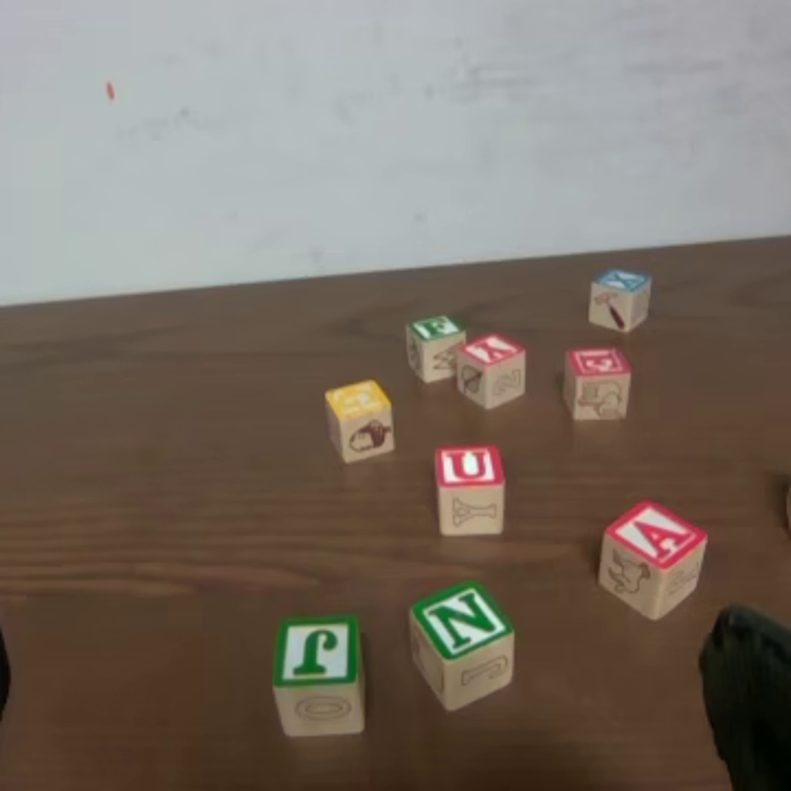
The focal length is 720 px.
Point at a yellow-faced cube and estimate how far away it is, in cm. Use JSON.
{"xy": [359, 407], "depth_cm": 38.7}
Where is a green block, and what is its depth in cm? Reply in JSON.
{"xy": [458, 614], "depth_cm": 26.4}
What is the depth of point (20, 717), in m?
0.282
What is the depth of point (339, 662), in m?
0.252
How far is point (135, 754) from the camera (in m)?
0.263
